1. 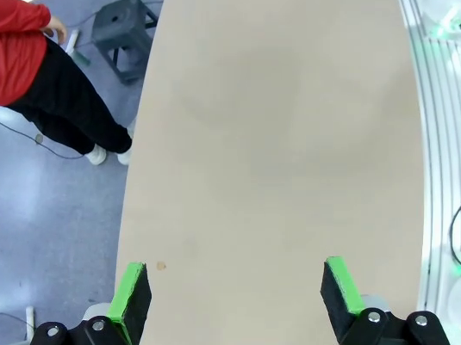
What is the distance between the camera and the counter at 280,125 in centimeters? 59.8
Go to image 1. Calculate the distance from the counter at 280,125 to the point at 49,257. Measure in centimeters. 171.9
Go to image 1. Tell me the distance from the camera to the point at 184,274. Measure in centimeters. 57.2
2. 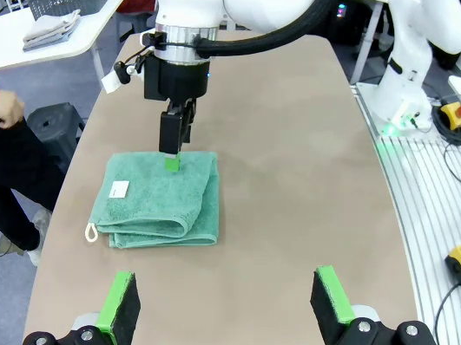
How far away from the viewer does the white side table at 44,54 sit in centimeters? 83.6
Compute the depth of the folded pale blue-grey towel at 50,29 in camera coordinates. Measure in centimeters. 84.5
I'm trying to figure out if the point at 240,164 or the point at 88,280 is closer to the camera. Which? point at 88,280
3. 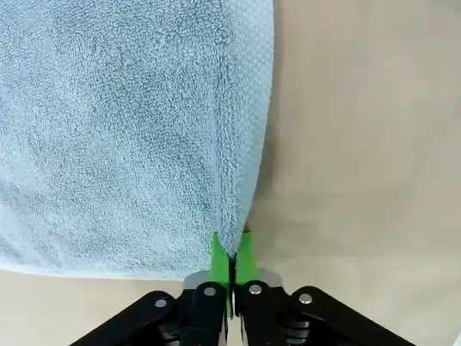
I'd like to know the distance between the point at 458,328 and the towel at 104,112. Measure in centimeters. 28.4
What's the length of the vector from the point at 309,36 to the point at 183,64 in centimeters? 5.4
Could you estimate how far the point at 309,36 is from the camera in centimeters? 11.7
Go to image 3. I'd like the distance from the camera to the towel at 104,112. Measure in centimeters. 13.9
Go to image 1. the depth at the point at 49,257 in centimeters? 165.3
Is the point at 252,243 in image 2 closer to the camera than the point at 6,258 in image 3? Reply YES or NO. NO
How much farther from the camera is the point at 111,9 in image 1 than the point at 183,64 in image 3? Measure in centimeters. 127.8
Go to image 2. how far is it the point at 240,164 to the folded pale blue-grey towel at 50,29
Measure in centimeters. 81.4
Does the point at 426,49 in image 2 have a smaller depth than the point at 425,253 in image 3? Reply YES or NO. NO
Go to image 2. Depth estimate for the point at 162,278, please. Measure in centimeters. 42.7
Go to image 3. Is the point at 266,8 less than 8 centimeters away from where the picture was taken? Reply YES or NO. NO
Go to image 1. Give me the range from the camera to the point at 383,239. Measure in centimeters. 51.4
